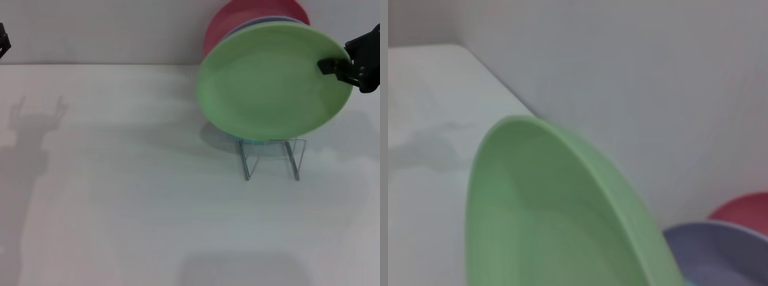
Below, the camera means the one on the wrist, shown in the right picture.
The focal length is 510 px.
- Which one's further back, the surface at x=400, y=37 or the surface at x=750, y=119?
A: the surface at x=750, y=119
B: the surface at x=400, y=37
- B
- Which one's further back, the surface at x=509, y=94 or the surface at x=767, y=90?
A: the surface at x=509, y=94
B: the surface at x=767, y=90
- A
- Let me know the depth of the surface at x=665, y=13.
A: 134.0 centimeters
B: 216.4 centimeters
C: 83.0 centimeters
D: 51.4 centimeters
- D
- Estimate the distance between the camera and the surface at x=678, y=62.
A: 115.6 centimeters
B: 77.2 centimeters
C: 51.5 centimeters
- C
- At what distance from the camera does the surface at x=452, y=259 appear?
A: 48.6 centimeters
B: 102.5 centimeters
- A
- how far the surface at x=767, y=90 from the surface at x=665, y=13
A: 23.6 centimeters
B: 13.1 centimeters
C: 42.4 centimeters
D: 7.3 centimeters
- B
